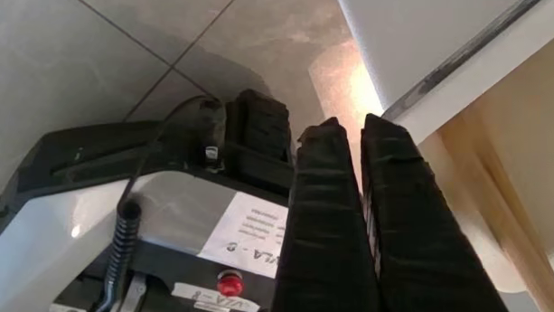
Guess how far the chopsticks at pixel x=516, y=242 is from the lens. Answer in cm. 16.2 cm
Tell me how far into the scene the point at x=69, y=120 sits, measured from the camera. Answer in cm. 76.9 cm
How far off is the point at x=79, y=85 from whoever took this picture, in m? 0.738 m
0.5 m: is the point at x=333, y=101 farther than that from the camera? yes
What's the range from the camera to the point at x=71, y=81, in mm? 733 mm
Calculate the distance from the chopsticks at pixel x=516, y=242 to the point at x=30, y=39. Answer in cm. 65.8 cm
